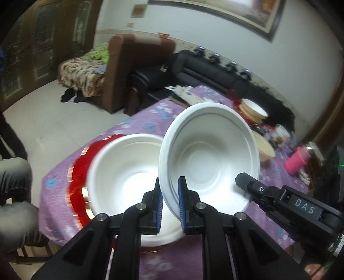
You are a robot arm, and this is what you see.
Determine whether the white bowl located at (208,155) is positioned at a distance of less than 0.32m from the camera.
=> yes
distance from camera to the red plate located at (79,178)?
=> 0.16m or so.
Compute the depth of the point at (125,68) in camera coordinates.
=> Close to 1.10m.
